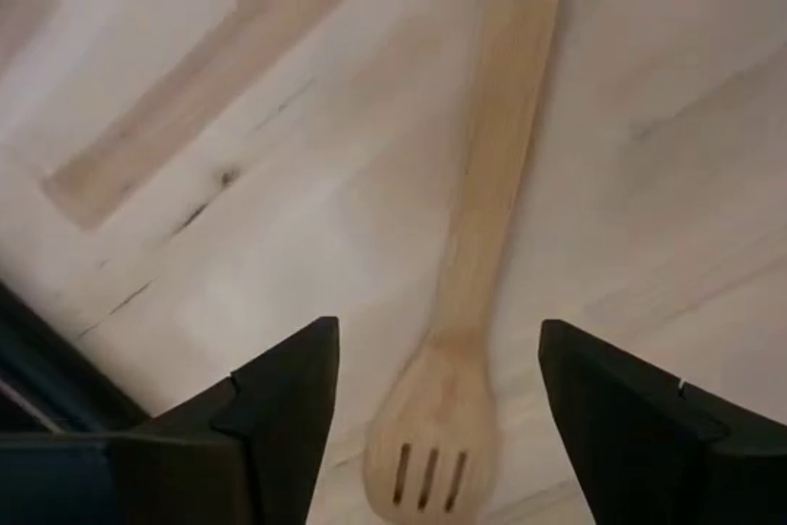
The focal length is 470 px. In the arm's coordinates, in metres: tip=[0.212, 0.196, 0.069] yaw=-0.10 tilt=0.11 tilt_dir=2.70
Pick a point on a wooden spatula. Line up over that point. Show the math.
Wooden spatula: pixel (432, 451)
Where the gripper would land: (446, 253)
Offset right in the picture ≈ -0.004 m
Offset up in the picture ≈ -0.101 m
Picture right, in the arm's axes = (cos(yaw), sin(yaw)) = (cos(-0.10), sin(-0.10)) = (0.995, -0.100)
Picture up, in the arm's axes = (-sin(yaw), cos(yaw)) = (0.100, 0.995)
Move = offset right × picture right + offset up × picture up = -0.004 × (0.995, -0.100) + (-0.101) × (0.100, 0.995) = (-0.014, -0.100) m
New position = tip + move = (0.212, 0.196) + (-0.014, -0.100) = (0.198, 0.096) m
Distance to move = √((-0.014)² + (-0.100)²) = 0.101 m
Already lined up (within 0.02 m)? 0.101 ≥ 0.02, so no
